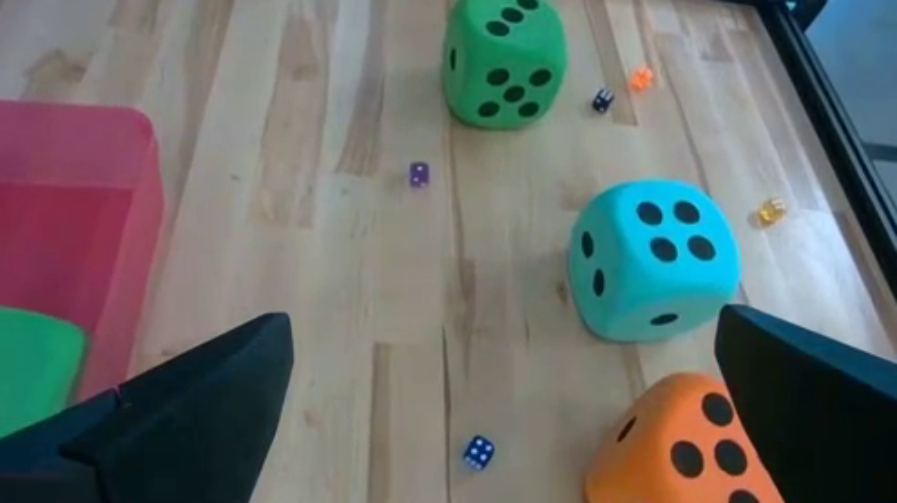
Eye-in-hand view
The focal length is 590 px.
Operator: In the picture, is the pink tray at [24, 192] further left or further right than the tiny blue die at [479, 453]?
Robot: left
Operator: To end up at the pink tray at [24, 192], should the teal die at [653, 243] be nudged left or right?
Robot: left
Operator: Reply with right or left: which side of the teal die at [653, 243] is the green die at [504, 53] on in the image?
Robot: left
